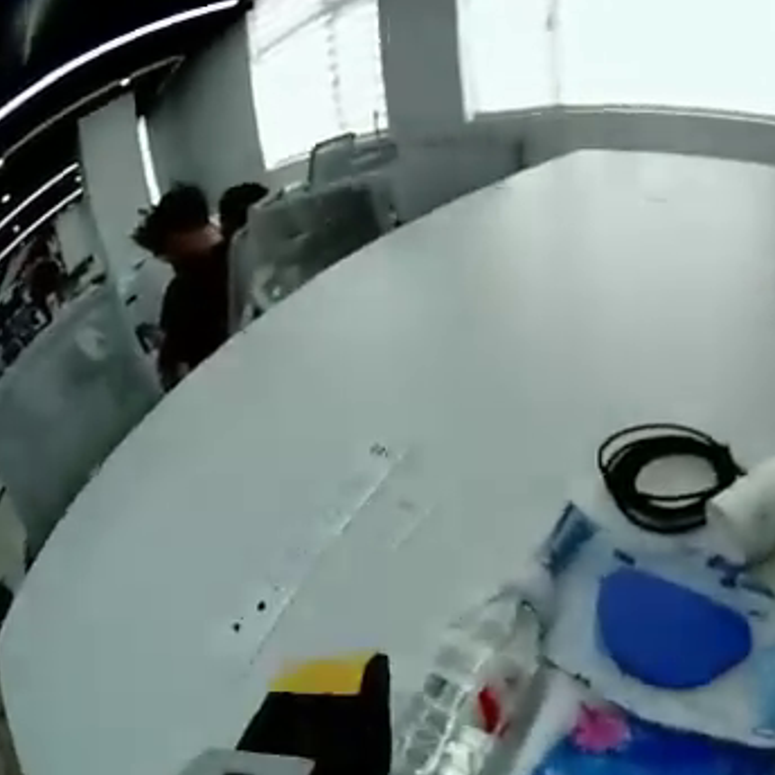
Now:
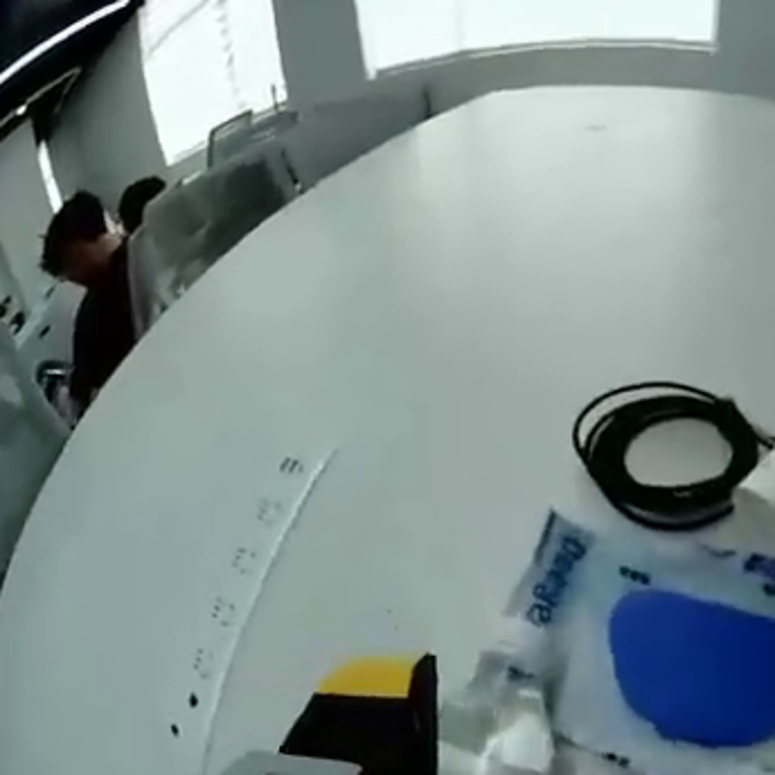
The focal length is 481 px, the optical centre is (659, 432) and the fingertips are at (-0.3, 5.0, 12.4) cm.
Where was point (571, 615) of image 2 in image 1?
[571, 579]
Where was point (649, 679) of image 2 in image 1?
[620, 630]
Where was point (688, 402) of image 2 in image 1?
[692, 442]
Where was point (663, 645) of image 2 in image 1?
[635, 609]
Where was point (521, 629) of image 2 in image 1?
[534, 577]
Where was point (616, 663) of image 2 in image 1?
[598, 616]
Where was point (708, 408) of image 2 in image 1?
[707, 449]
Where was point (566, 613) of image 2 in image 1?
[567, 578]
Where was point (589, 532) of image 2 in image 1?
[595, 522]
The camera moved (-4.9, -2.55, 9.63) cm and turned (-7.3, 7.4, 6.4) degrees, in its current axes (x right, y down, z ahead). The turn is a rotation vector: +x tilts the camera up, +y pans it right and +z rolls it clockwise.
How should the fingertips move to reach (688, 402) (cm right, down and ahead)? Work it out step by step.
Match in image 1: (692, 442)
Lens distortion: small
Without the rotation = (692, 442) rotated by (7.3, -7.4, -6.4) degrees = (627, 380)
Disparity in x = 627 - 688 = -61 px
Pixels from centre = 627 - 659 = -32 px
Depth = (focal length × move right - pixels from centre × move ahead) / disparity = (481 × (-4.9) - (-32) × 9.63) / (-61) = (-2356.9 - (-308.16)) / (-61) = -2048.74 / (-61) = 33.6 cm
Right of the camera = (x - centre x) × depth / focal length = (688 - 659) × 33.6 / 481 = 2.0 cm
Down from the camera = (y - centre y) × depth / focal length = (402 - 432) × 33.6 / 481 = -2.1 cm
Offset = (right, down, depth) - fingertips = (2.0, -2.1, 33.6) - (-0.3, 5.0, 12.4) = (2.3, -7.1, 21.2) cm
Between the fingers? no
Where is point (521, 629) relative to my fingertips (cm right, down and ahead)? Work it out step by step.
Match in image 1: (534, 577)
Lens distortion: significant, but it mostly cancels in the depth
Without the rotation = (534, 577) rotated by (7.3, -7.4, -6.4) degrees = (484, 533)
Disparity in y = 533 - 629 = -96 px
Pixels from centre = 533 - 432 = 101 px
Depth = (focal length × move down - pixels from centre × move ahead) / disparity = (481 × (-2.55) - 101 × 9.63) / (-96) = (-1226.55 - 972.63) / (-96) = -2199.18 / (-96) = 22.9 cm
Right of the camera ≈ -7.2 cm
Down from the camera ≈ 10.3 cm
Offset = (right, down, depth) - fingertips = (-7.2, 10.3, 22.9) - (-0.3, 5.0, 12.4) = (-6.9, 5.3, 10.5) cm
Between the fingers? no
